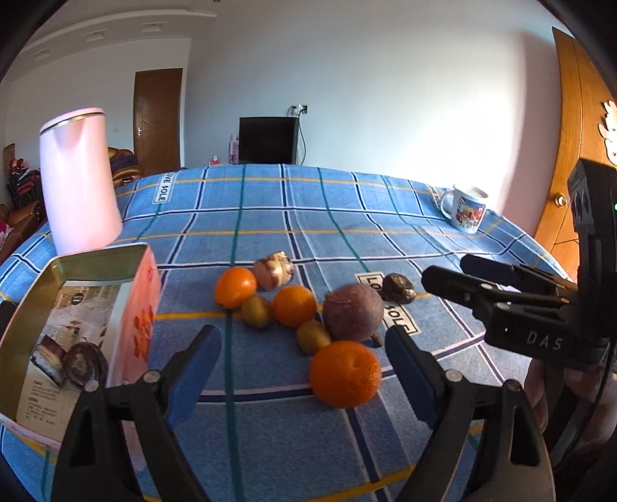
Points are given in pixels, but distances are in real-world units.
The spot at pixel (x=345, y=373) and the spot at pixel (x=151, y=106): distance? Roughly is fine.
454 centimeters
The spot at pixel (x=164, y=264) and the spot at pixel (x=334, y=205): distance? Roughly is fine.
31 centimeters
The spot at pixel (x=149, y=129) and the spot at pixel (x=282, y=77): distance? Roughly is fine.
290 centimeters
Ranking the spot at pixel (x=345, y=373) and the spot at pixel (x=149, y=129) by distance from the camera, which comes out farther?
The spot at pixel (x=149, y=129)
